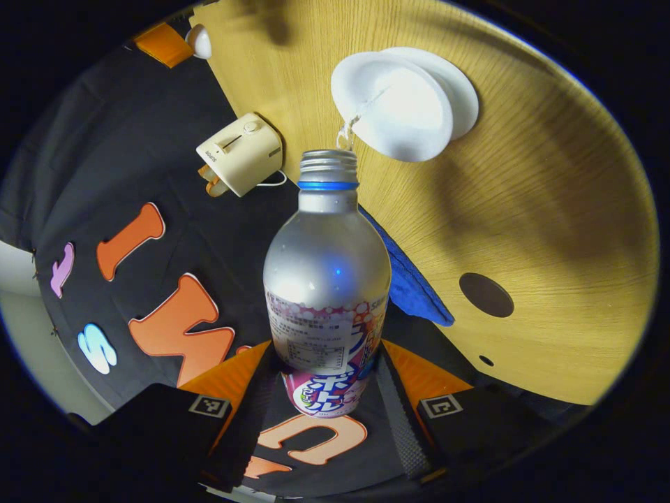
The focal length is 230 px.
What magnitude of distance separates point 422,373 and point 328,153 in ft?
0.42

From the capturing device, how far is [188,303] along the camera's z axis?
0.43 meters

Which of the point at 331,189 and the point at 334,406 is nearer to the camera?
the point at 331,189

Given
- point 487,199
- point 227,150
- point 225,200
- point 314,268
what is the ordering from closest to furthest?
point 314,268 → point 487,199 → point 227,150 → point 225,200

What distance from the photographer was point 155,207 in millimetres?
461

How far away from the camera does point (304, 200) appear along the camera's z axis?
3.64 inches

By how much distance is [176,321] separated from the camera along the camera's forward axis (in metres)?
0.41

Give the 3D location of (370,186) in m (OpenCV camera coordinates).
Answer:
(0.049, -0.101, 0.289)

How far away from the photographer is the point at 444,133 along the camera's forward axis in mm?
86

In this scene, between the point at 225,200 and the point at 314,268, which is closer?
the point at 314,268

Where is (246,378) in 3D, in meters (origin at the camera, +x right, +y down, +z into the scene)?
(-0.043, 0.071, 0.088)

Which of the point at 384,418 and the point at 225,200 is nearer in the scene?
the point at 384,418

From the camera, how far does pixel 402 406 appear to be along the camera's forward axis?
0.07 m

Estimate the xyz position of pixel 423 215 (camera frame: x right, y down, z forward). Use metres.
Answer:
(0.104, -0.048, 0.246)

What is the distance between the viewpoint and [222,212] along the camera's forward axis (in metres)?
0.54

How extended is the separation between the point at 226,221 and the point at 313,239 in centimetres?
52.6

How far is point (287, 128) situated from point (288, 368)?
15.14 inches

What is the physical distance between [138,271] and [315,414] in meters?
0.64

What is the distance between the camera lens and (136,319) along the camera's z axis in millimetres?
392

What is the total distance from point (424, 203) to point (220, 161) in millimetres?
332

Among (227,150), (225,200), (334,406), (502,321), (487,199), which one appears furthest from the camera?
(225,200)

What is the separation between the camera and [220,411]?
54 millimetres

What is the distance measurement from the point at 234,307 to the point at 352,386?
41.1 cm
